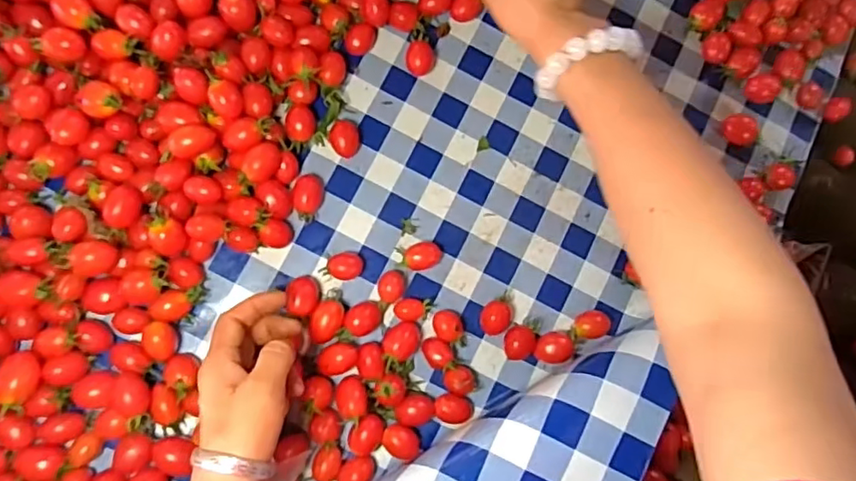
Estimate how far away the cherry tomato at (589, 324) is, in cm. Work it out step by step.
Endpoints: (573, 324), (611, 324)
True span ~ 3.1 cm
Apparent span = 611 - 573 = 38 px
Focal length ~ 590 px
Depth = focal length * true span / apparent span = 590 * 3.1 / 38 = 48.1 cm
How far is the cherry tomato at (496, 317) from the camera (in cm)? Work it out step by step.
Endpoints: (496, 299), (496, 335)
True span ~ 2.9 cm
Apparent span = 335 - 299 = 36 px
Depth = focal length * true span / apparent span = 590 * 2.9 / 36 = 47.5 cm
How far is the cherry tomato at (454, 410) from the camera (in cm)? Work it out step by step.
Endpoints: (434, 408), (474, 408)
True span ~ 3.1 cm
Apparent span = 474 - 434 = 40 px
Depth = focal length * true span / apparent span = 590 * 3.1 / 40 = 45.7 cm
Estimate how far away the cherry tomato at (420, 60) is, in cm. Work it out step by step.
Endpoints: (419, 39), (419, 76)
True span ~ 3.1 cm
Apparent span = 76 - 39 = 37 px
Depth = focal length * true span / apparent span = 590 * 3.1 / 37 = 49.4 cm
